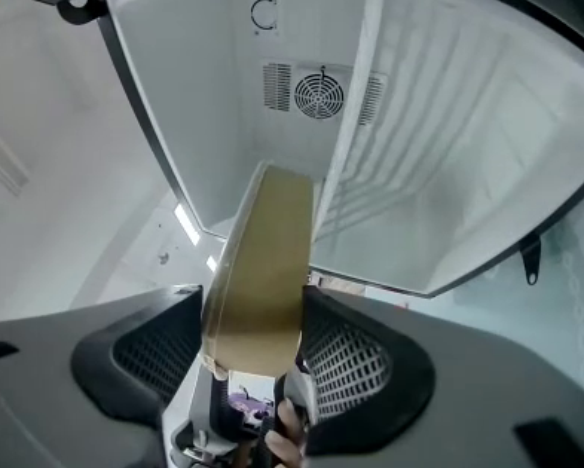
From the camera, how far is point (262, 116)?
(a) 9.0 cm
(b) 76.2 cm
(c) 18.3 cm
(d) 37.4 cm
d
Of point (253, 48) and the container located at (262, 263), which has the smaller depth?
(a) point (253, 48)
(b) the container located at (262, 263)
b
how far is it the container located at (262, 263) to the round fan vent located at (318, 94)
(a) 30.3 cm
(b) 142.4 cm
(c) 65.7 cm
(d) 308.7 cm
a
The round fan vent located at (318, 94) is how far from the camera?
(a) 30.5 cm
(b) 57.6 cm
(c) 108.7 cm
a
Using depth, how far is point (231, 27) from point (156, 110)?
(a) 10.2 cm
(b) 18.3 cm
b
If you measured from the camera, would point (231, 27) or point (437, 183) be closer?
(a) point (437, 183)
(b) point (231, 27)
b
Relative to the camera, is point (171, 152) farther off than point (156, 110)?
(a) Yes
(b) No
a
